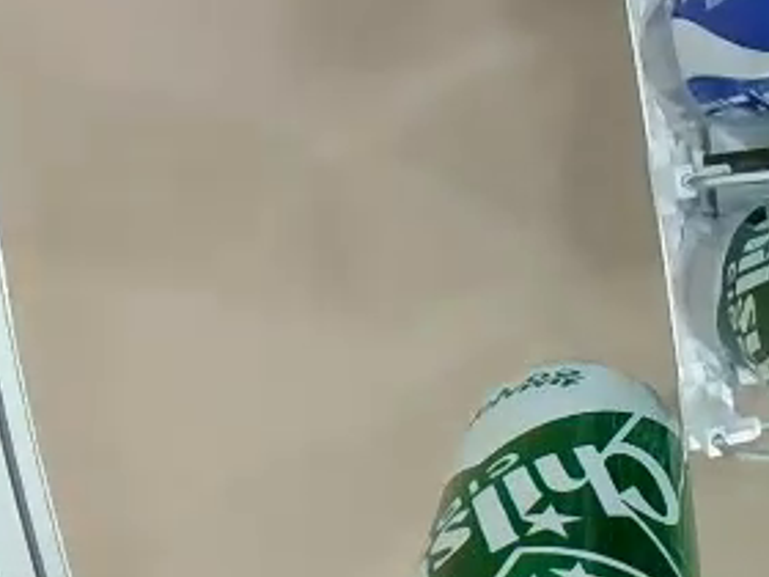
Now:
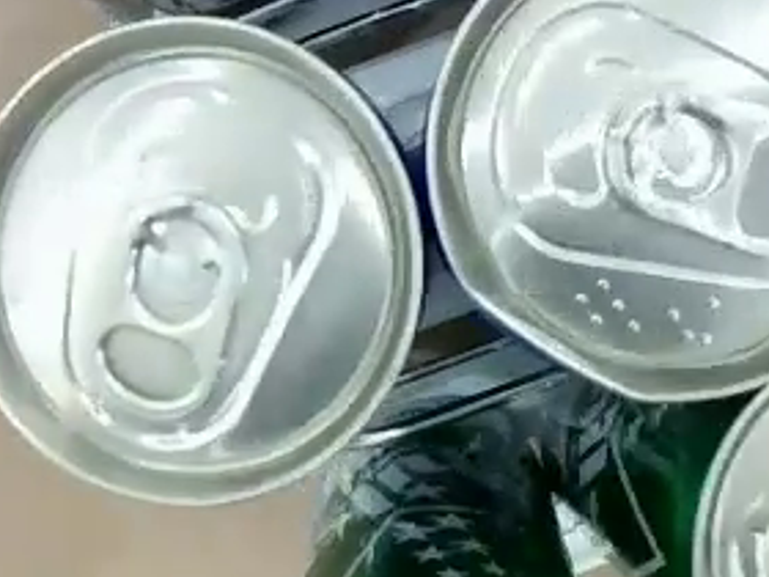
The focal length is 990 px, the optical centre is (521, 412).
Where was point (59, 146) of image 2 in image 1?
out of view
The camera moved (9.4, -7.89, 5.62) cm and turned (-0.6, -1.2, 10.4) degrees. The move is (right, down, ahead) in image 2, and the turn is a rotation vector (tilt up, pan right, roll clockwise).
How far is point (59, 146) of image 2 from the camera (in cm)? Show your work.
In image 1: out of view, so can't triangulate
Depth ≈ 9.4 cm
